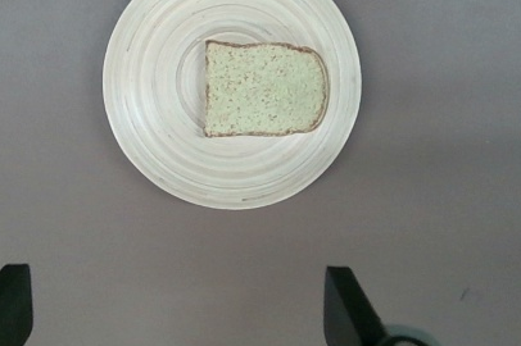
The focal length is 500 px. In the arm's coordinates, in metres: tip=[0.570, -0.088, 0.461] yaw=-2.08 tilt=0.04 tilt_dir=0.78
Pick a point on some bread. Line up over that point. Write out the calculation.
Bread: pixel (266, 89)
Going straight down, the gripper lands at: (215, 131)
Error right in the picture ≈ 0.061 m
Error up in the picture ≈ 0.050 m
Picture right, in the arm's axes = (cos(yaw), sin(yaw)) = (cos(-2.08), sin(-2.08)) = (-0.487, -0.873)
Picture up, in the arm's axes = (-sin(yaw), cos(yaw)) = (0.873, -0.487)
Move = error right * picture right + error up * picture up = 0.061 * (-0.487, -0.873) + 0.050 * (0.873, -0.487) = (0.014, -0.078) m
Goal = tip + move = (0.570, -0.088) + (0.014, -0.078) = (0.584, -0.166) m
Length of the move = sqrt(0.014^2 + (-0.078)^2) = 0.079 m
Lined up before moving (within 0.02 m)? 0.079 >= 0.02, so no
